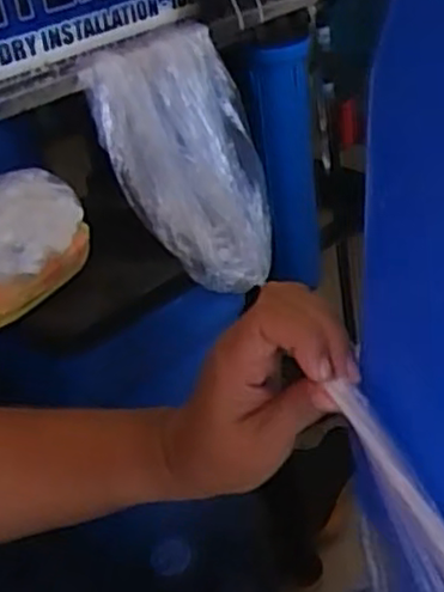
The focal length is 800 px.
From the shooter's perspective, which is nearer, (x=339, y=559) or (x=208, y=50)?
(x=208, y=50)

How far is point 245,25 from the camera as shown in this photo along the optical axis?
4.134 ft

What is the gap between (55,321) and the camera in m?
1.064

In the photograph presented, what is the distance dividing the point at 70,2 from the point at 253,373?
36.66 inches

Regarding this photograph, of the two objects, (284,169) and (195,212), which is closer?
(195,212)

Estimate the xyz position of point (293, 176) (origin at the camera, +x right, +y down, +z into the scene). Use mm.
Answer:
(140, -233, 1526)

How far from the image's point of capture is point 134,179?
1.090m

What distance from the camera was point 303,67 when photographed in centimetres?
133.5

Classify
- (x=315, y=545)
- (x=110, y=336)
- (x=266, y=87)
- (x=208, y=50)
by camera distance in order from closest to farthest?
(x=110, y=336), (x=208, y=50), (x=266, y=87), (x=315, y=545)

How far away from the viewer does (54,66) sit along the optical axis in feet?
3.623

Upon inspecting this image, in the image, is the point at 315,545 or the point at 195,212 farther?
the point at 315,545

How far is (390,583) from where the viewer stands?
40.3 centimetres

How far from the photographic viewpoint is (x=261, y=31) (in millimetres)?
1284

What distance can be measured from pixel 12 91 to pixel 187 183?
0.260 metres

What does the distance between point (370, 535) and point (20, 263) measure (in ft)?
2.240

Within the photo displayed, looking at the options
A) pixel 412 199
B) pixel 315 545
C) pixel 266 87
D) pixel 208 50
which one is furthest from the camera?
pixel 315 545

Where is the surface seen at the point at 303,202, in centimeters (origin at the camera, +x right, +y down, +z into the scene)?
(16.1, -18.4, 155.1)

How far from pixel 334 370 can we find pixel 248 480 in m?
0.085

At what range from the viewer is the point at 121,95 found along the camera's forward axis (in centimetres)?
107.9

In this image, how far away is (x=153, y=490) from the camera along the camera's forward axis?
430 millimetres

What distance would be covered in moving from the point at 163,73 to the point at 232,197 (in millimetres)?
201

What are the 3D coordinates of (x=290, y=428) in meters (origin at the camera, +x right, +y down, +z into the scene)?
(0.032, 0.061, 0.376)

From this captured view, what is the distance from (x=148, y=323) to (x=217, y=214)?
0.570ft
